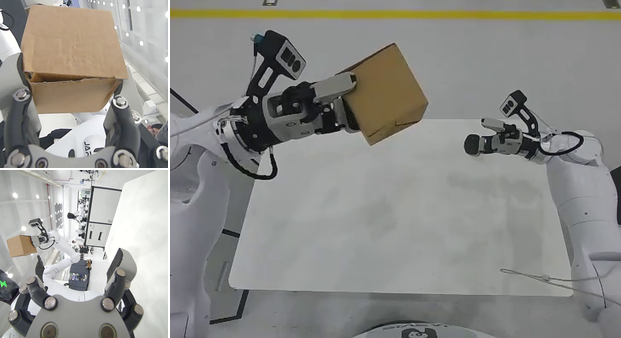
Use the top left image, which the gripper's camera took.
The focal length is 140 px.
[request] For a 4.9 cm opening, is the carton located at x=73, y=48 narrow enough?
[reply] No.
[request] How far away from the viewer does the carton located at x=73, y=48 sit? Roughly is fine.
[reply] 11 cm.
